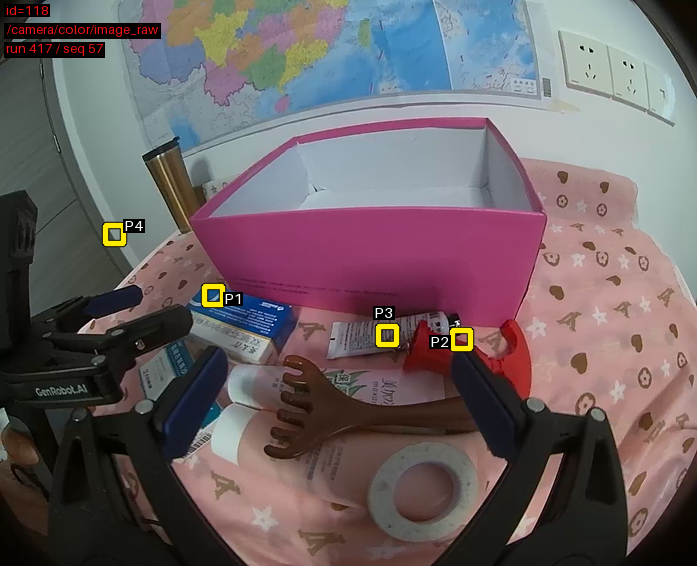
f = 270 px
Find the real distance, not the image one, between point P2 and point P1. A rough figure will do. 9 inches
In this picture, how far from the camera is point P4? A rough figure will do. 41 inches
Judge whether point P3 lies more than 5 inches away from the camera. yes
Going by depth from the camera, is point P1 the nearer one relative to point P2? no
